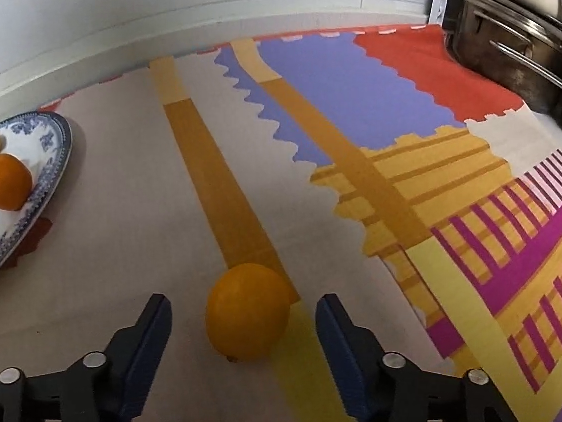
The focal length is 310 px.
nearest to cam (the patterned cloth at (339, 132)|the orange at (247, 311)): the orange
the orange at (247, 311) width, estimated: 0.03 m
